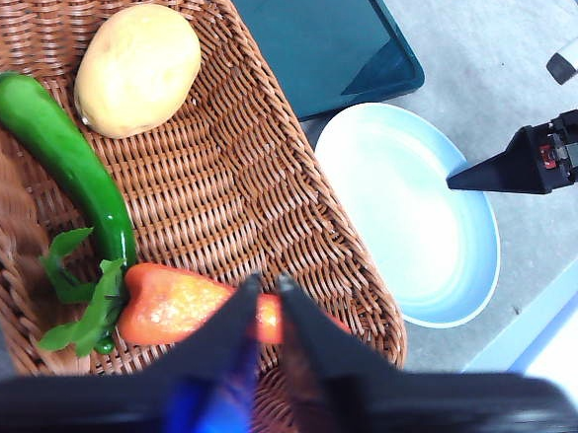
If you stood where the camera is, facing the same way, which way, left or right, would you turn your head to look straight at the carrot?
=> left
Would moving the gripper rightward in the image take it from the long green pepper located at (59, 141) toward the carrot?
=> yes
